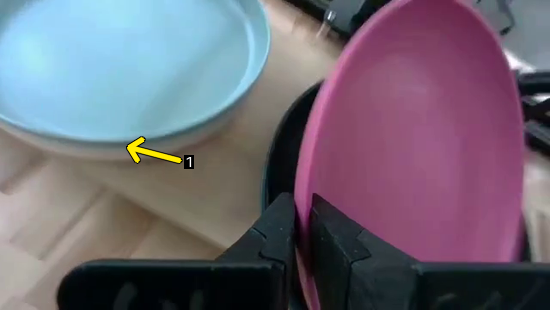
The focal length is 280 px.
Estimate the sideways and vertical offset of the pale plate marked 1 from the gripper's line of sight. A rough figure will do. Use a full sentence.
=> The alignment correction needed for the pale plate marked 1 in the tool frame is 4 inches left and 0 inches up.
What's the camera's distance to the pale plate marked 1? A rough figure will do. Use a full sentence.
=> Looking through the camera, the pale plate marked 1 is about 6 inches away.
